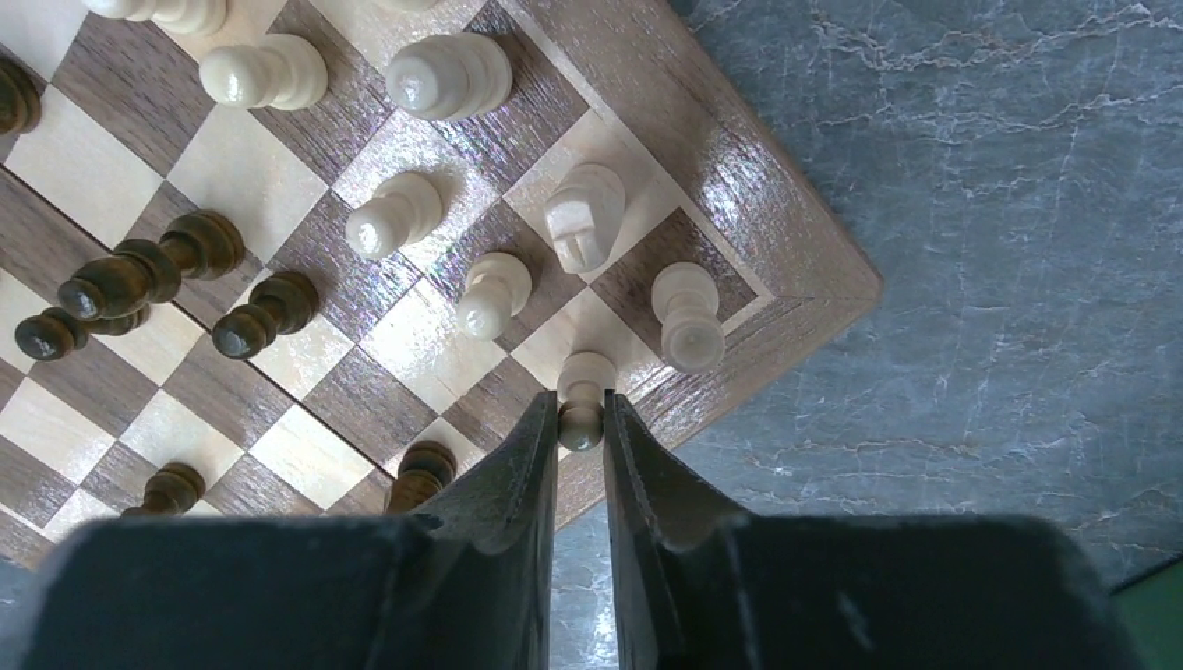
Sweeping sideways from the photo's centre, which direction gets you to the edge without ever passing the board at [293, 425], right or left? Right.
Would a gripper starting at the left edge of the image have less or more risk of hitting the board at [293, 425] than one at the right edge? More.
